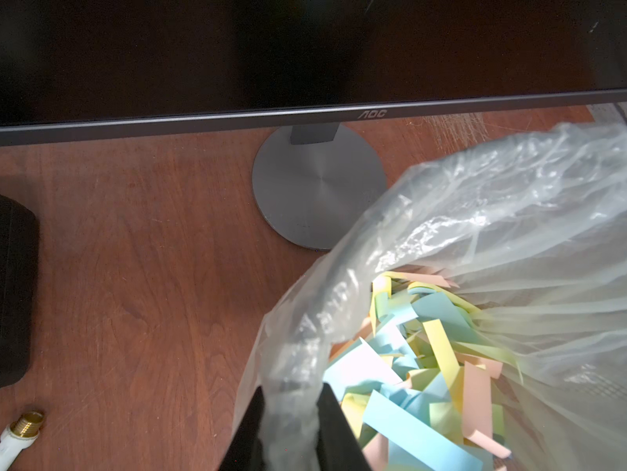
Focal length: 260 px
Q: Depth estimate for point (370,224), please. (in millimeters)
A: 100 mm or so.
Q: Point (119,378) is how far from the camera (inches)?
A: Approximately 10.6 in.
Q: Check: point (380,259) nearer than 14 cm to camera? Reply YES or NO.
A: YES.
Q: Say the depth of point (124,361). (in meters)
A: About 0.274 m.
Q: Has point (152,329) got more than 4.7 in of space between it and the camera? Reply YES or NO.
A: YES.
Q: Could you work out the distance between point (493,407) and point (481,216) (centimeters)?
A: roughly 14.9 cm
